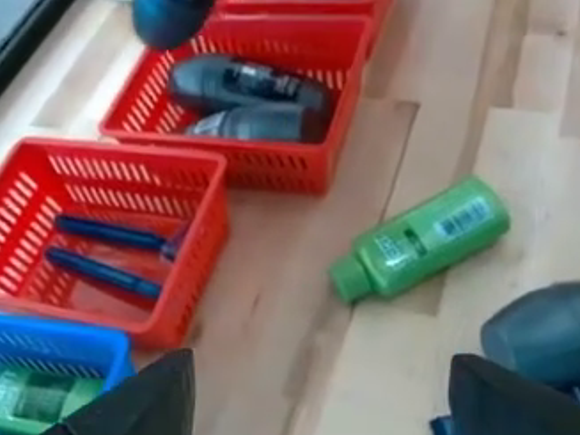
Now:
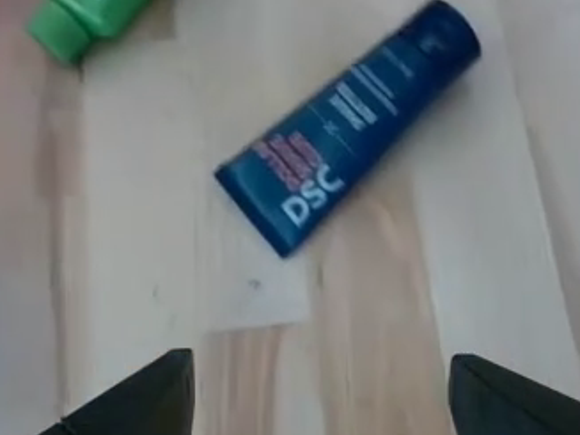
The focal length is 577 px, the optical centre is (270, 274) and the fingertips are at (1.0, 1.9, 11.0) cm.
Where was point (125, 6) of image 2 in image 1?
[407, 280]
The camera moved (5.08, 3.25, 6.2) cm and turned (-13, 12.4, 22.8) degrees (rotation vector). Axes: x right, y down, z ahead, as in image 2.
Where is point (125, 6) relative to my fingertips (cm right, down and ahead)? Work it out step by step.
Same point in image 1: (407, 280)
Lens distortion: small
With the camera's turn undone = (407, 280) rotated by (13, -12.4, -22.8) degrees = (250, 122)
Disparity in x = 250 - 125 = 125 px
Pixels from centre = 250 - 270 = -20 px
Depth = (focal length * move right - pixels from centre * move ahead) / disparity = (577 * 5.08 - (-20) * 6.2) / 125 = (2931.16 - (-124)) / 125 = 3055.16 / 125 = 24.4 cm
Right of the camera = (x - centre x) * depth / focal length = (125 - 270) * 24.4 / 577 = -6.1 cm
Down from the camera = (y - centre y) * depth / focal length = (6 - 274) * 24.4 / 577 = -11.3 cm
Offset = (right, down, depth) - fingertips = (-6.1, -11.3, 24.4) - (1.0, 1.9, 11.0) = (-7.1, -13.2, 13.4) cm
Between the fingers? no
